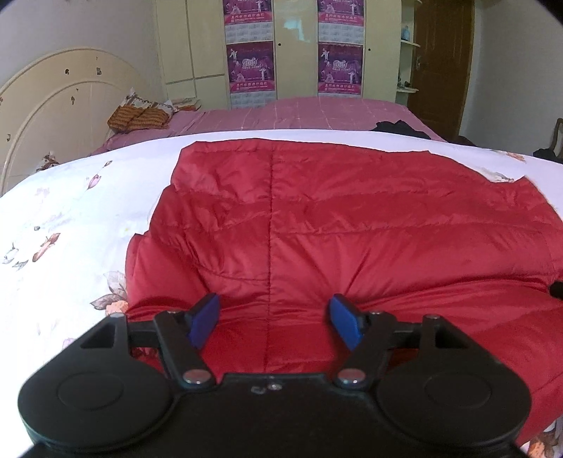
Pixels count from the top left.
Operator: What depth would a depth sensor at the camera report for the pink checked sheet @ (317, 115)? No need to be exact.
Robot: 130 centimetres
Operator: distance from camera to point (246, 232)? No need to be exact.
Robot: 18 centimetres
Operator: Which is the closer of the two, the white floral bedspread @ (70, 211) or the brown patterned pillow @ (139, 118)?
Robot: The white floral bedspread
Operator: What's the camera's distance to point (115, 162)? No need to be exact.
Robot: 35 centimetres
Operator: camera to the dark garment @ (401, 129) distance pls
No need to be exact.
Robot: 90 centimetres
Operator: Estimate the depth separation of the cream wardrobe @ (292, 49) relative to the red quilted jacket @ (352, 218). No need to be exact.
Robot: 154 centimetres
Operator: I'm wondering how far the brown patterned pillow @ (139, 118) is from the cream wardrobe @ (292, 49). No need to be exact.
Robot: 132 centimetres
Operator: How far from the camera would you say point (109, 393) is? No need to be exact.
Robot: 5 centimetres
